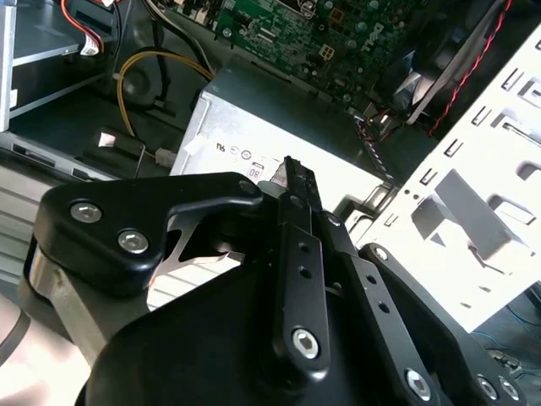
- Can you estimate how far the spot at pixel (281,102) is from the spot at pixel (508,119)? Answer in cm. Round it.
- 24cm
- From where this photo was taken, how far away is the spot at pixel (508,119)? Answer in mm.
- 327mm
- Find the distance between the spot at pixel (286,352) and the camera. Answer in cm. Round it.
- 6cm
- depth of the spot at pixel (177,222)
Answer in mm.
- 92mm
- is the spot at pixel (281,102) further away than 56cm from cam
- no
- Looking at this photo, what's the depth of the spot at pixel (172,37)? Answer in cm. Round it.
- 32cm
